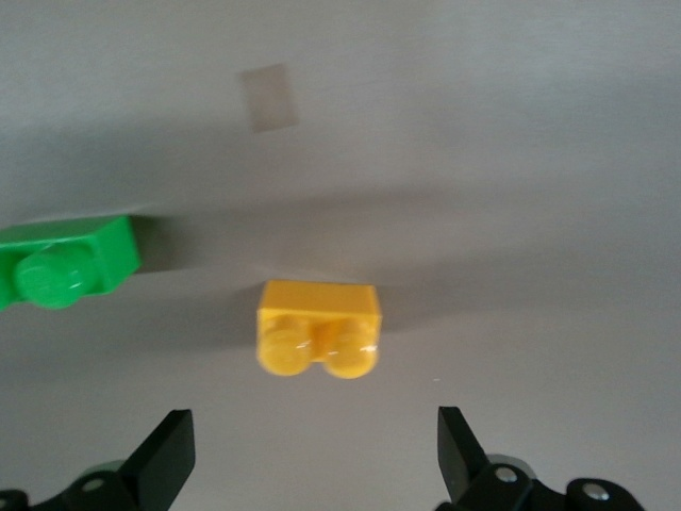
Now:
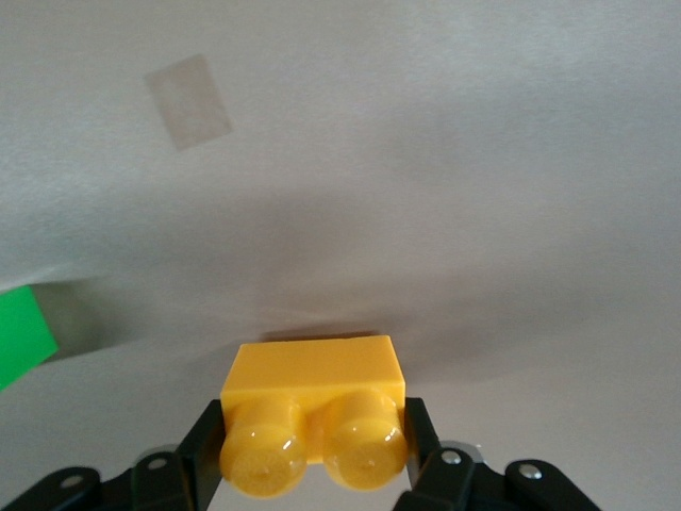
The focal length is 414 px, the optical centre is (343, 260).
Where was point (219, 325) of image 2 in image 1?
[263, 264]
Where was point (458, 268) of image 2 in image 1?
[444, 248]
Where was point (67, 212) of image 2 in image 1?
[164, 165]
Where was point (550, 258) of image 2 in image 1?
[513, 251]
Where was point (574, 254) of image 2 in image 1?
[530, 251]
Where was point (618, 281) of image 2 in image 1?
[559, 275]
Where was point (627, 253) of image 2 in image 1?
[569, 256]
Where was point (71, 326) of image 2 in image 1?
[153, 250]
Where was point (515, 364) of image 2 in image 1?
[474, 324]
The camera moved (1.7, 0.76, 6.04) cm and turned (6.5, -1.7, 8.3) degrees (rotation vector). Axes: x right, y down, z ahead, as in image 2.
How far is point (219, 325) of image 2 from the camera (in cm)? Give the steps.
Match in image 1: (263, 264)
Lens distortion: small
Corrected for the turn = (263, 264) rotated by (-6.5, 1.7, -8.3) degrees = (280, 322)
Disparity in x = 280 - 219 = 61 px
Pixels from centre = 280 - 343 = -63 px
Depth = (focal length * move right - pixels from centre * move ahead) / disparity = (414 * 1.7 - (-63) * 6.04) / 61 = (703.8 - (-380.52)) / 61 = 1084.32 / 61 = 17.8 cm
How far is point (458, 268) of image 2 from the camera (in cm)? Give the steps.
Match in image 1: (444, 248)
Lens distortion: small
Corrected for the turn = (444, 248) rotated by (-6.5, 1.7, -8.3) degrees = (458, 279)
Disparity in y = 279 - 268 = 11 px
Pixels from centre = 279 - 260 = 19 px
Depth = (focal length * move down - pixels from centre * move ahead) / disparity = (414 * 0.76 - 19 * 6.04) / 11 = (314.64 - 114.76) / 11 = 199.88 / 11 = 18.2 cm
